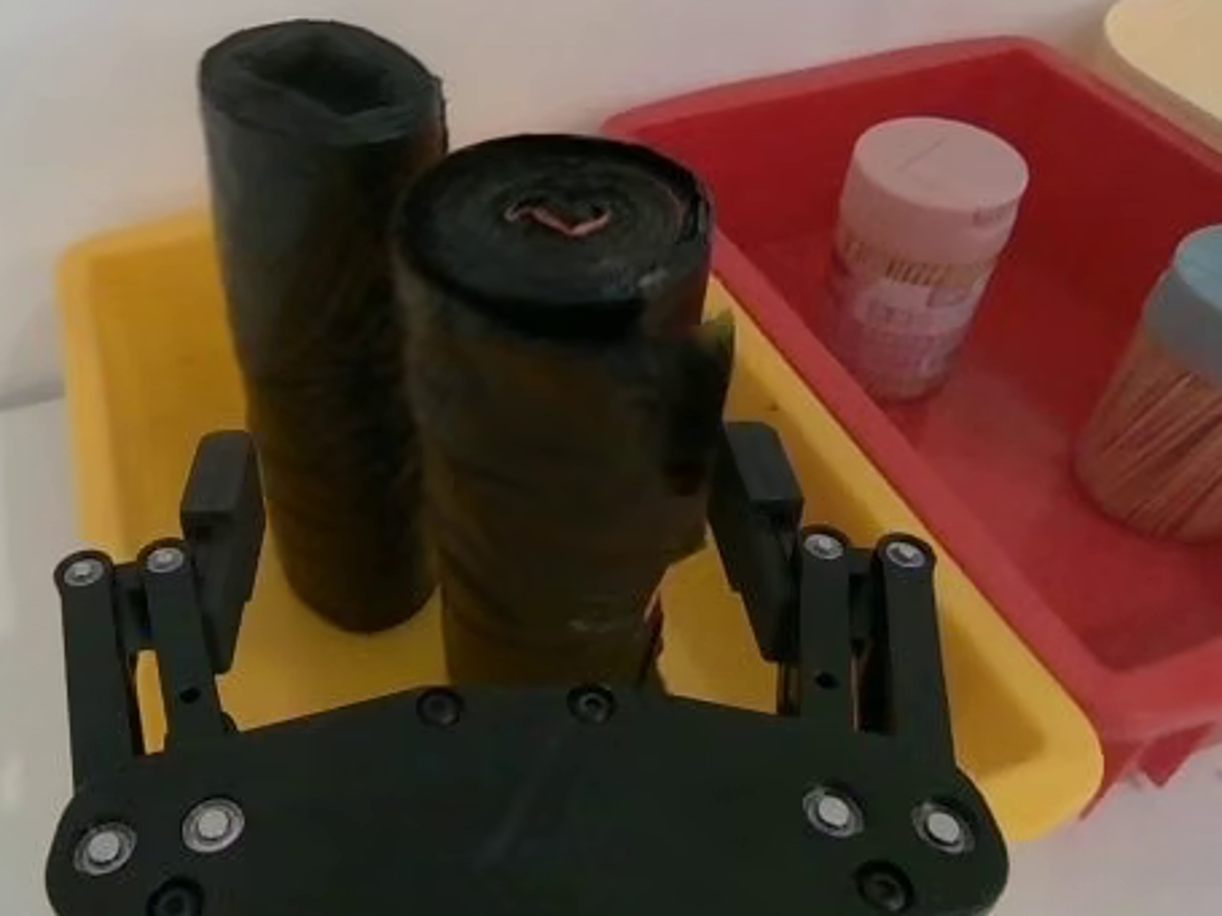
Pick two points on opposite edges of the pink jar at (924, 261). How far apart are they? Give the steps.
True span ≈ 4.8 cm
Endpoints: (837, 231), (986, 283)
Span in the image = √((986 - 837)² + (283 - 231)²) = 158 px
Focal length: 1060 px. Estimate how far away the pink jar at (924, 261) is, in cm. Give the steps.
Depth = focal length · true span / span in the image = 1060 · 4.8 / 158 = 32.2 cm
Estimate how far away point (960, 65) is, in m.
0.41
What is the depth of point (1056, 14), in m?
0.42
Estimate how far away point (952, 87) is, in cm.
41.0
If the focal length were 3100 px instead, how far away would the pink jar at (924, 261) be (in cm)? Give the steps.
Depth = focal length · true span / span in the image = 3100 · 4.8 / 158 = 94.2 cm
